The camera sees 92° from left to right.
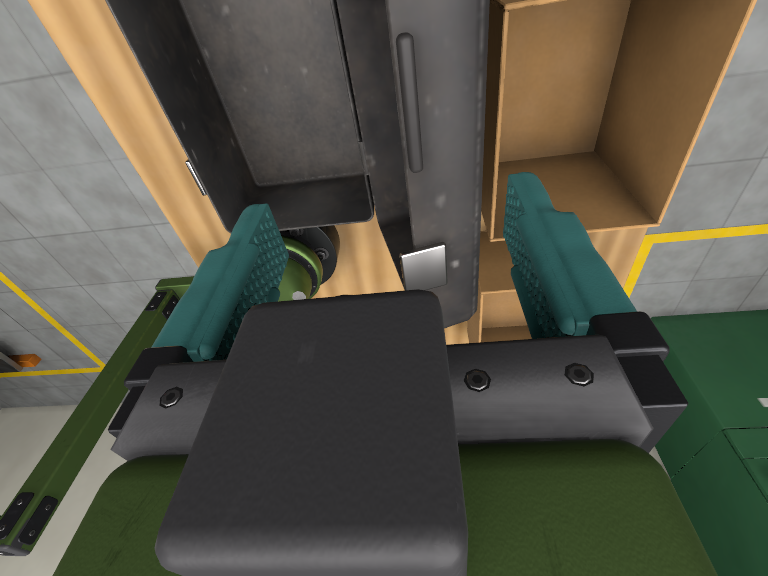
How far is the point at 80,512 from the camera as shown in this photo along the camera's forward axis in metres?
2.227

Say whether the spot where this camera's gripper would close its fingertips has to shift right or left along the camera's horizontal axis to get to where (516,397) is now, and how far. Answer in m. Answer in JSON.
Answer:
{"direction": "right", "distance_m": 0.021}

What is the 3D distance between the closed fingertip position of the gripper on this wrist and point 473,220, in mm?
125

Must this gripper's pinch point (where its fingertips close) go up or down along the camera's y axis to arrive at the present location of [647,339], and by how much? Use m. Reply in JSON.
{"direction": "down", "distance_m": 0.040}

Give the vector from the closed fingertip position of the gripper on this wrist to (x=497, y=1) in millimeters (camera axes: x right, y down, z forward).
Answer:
(89, -200, 141)

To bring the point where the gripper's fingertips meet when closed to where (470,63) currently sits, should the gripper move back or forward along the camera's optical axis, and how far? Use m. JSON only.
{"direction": "forward", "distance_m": 0.039}

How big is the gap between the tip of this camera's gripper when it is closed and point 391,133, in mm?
293

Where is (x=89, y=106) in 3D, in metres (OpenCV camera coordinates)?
(-1.029, -0.634, 1.299)

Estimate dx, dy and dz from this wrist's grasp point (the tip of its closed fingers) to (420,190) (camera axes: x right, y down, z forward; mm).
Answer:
(21, -32, 79)

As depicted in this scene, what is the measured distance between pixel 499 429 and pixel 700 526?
2376 mm

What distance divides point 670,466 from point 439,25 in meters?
2.412

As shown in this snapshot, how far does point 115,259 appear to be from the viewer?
5.864ft

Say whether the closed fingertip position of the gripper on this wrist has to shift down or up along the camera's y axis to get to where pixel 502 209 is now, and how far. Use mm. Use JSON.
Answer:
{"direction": "up", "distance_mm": 68}

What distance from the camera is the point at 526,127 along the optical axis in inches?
20.31

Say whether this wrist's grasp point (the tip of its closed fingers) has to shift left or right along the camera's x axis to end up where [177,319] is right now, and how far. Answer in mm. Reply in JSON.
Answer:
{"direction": "left", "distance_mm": 61}

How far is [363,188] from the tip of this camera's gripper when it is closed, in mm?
408

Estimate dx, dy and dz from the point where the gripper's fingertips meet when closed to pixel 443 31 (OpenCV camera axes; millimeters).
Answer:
(27, -96, 26)

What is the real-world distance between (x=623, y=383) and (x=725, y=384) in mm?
2151

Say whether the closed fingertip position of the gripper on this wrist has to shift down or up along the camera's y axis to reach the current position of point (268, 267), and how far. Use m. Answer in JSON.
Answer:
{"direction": "down", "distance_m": 0.021}

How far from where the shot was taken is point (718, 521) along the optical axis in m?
1.554
